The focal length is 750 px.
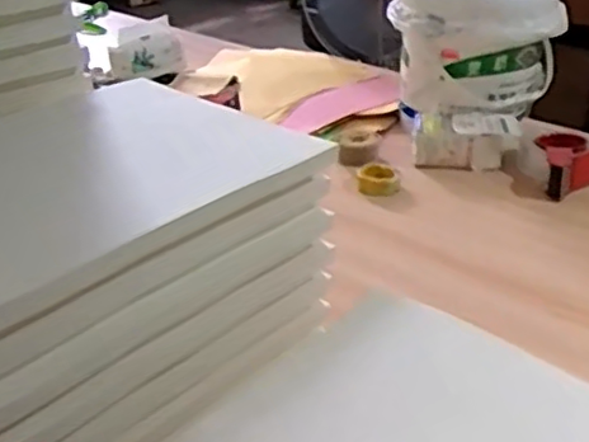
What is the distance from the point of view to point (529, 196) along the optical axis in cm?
112.3

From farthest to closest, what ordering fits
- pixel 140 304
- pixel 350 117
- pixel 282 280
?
pixel 350 117 > pixel 282 280 > pixel 140 304

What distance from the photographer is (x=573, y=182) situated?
113.1 cm

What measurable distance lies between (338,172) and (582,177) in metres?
0.356

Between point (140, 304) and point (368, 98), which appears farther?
point (368, 98)

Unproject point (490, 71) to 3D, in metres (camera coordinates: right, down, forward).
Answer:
(0.309, -0.237, 1.210)

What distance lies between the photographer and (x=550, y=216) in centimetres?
108.2

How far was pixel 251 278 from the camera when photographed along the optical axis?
0.613 m

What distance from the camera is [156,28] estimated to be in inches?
60.14

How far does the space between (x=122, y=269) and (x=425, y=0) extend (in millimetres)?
882

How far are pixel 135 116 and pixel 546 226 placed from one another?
2.072 ft

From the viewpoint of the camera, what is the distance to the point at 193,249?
1.810 feet

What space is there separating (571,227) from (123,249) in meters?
0.749

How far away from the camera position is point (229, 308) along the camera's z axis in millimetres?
601

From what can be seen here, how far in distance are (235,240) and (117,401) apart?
15.0 centimetres

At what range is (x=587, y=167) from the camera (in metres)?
1.150

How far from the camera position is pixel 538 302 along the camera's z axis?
0.936 m

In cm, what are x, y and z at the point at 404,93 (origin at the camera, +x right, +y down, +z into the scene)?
(19.1, -22.4, 132.7)

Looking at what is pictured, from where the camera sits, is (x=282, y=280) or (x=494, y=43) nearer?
(x=282, y=280)

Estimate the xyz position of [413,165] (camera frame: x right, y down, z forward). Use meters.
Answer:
(0.185, -0.087, 1.196)

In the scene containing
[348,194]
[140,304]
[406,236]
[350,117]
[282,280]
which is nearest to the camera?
[140,304]

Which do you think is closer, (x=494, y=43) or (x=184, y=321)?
(x=184, y=321)

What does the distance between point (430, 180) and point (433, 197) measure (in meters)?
0.049
